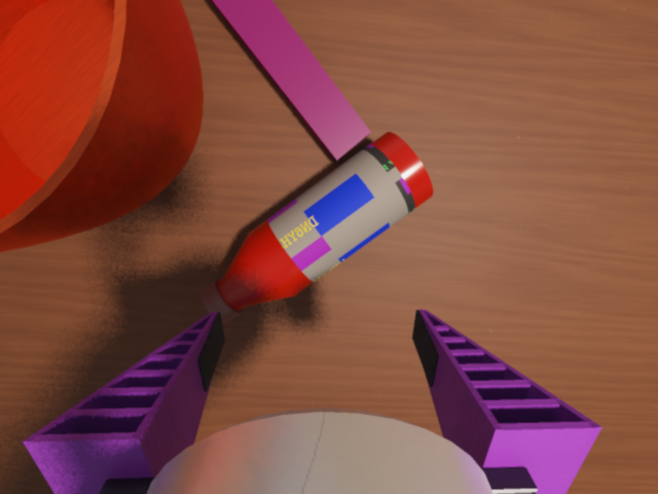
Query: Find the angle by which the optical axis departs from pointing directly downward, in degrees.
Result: about 9 degrees
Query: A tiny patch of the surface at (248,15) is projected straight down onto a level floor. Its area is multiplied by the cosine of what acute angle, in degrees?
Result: about 0 degrees
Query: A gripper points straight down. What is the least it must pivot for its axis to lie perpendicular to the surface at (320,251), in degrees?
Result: about 20 degrees
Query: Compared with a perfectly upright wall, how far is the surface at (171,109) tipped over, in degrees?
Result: about 3 degrees
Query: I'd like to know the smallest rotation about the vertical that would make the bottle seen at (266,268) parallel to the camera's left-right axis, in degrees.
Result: about 36 degrees
